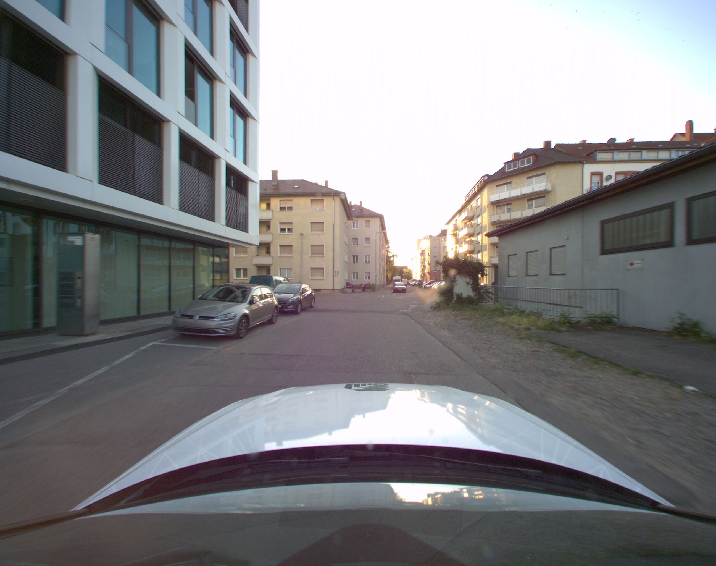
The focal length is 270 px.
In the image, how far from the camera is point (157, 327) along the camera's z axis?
27.4ft

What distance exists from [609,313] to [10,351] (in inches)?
543

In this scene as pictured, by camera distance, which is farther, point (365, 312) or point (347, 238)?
point (347, 238)

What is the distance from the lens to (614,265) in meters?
7.63

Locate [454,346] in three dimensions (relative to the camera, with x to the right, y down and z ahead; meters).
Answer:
(2.26, 1.58, 6.64)

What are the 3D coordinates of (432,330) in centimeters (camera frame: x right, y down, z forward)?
(231, 161, 885)

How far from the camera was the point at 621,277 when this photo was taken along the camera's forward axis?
7.42 meters

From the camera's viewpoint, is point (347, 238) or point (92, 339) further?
point (347, 238)

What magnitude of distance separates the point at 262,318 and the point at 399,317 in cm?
610

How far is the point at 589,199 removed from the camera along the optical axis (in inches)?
314

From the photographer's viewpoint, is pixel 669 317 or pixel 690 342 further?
pixel 669 317

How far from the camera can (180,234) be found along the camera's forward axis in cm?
1044

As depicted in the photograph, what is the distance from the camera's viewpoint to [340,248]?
111 feet

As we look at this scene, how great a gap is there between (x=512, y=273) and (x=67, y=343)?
1570cm

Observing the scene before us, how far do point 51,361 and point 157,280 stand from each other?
142 ft

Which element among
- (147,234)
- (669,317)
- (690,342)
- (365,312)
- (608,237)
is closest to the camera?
(690,342)

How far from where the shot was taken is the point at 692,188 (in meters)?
5.80

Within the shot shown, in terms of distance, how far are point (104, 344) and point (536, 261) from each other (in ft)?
46.9

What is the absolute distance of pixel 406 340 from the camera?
7351 millimetres

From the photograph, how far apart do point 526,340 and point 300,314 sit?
380 inches

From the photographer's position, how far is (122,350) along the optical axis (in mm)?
5868

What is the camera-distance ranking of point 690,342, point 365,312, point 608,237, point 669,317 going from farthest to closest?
point 365,312 > point 608,237 > point 669,317 > point 690,342

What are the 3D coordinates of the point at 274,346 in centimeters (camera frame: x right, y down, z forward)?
(-217, 158, 660)
